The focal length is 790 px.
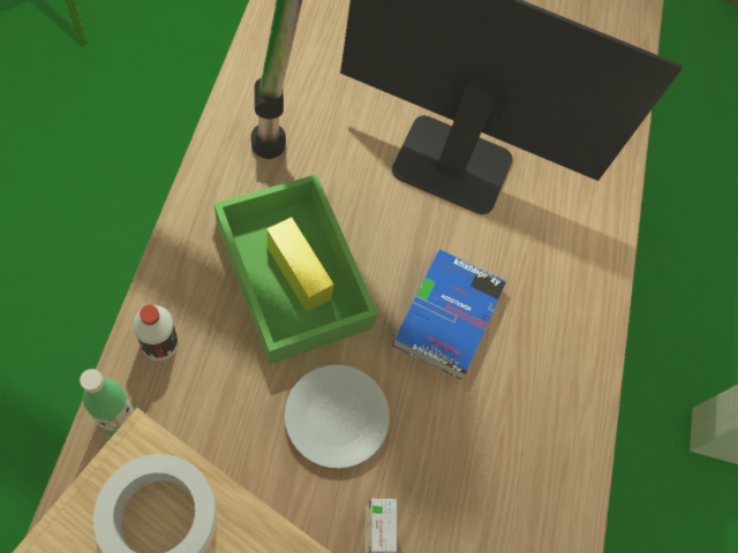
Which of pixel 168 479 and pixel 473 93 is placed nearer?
pixel 168 479

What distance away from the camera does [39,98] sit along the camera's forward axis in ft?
7.80

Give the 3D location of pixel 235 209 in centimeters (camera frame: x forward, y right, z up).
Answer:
(145.9, -24.6, 12.5)

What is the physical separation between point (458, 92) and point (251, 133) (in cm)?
41.7

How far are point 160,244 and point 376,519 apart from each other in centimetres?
63.8

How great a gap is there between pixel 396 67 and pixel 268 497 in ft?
2.57

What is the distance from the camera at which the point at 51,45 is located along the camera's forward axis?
246.2 centimetres

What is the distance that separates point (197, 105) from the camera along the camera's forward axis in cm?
243.7

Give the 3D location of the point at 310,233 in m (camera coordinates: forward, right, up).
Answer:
(1.513, -0.112, 0.083)

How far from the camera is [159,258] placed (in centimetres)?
145.8

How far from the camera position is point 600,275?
1.56 m

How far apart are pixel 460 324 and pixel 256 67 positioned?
700 millimetres

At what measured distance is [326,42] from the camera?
5.613 ft

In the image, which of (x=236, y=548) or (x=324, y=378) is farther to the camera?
(x=324, y=378)

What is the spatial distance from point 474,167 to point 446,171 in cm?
6.3

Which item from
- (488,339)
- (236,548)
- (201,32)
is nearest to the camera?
(236,548)

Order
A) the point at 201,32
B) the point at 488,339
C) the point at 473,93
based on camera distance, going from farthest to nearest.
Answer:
the point at 201,32 → the point at 488,339 → the point at 473,93

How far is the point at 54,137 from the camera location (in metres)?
2.33

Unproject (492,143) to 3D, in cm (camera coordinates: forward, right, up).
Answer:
(164.2, 25.8, 27.7)

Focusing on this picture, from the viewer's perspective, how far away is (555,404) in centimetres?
143.5

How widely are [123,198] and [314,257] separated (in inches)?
42.32

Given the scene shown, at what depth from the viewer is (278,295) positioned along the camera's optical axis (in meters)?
1.45
